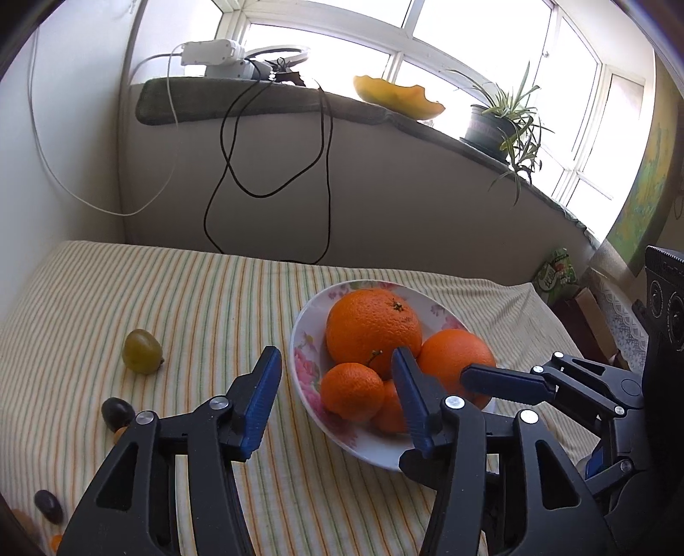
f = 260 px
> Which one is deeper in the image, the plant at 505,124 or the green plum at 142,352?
The plant
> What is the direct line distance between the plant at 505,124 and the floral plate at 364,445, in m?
~0.588m
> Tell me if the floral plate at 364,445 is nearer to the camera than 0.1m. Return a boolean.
False
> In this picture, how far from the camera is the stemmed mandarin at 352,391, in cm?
~13.9cm
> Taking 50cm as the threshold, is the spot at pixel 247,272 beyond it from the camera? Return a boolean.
False
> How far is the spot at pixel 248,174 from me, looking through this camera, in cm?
~38.9cm
